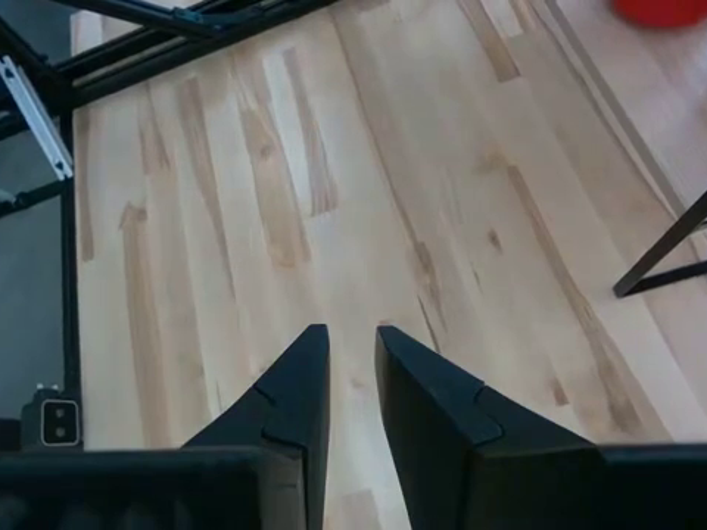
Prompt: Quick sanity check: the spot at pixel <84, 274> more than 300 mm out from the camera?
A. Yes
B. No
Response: A. Yes

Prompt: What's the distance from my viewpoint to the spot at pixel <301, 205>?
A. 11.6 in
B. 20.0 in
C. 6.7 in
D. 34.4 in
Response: B. 20.0 in

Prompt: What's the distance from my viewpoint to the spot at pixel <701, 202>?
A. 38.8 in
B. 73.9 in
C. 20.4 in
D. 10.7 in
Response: D. 10.7 in

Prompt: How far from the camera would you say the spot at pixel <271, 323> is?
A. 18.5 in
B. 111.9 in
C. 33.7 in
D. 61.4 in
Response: A. 18.5 in

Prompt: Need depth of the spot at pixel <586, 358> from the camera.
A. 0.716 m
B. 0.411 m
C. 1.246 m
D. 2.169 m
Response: B. 0.411 m

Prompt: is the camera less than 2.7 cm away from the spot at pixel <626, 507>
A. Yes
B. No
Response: B. No

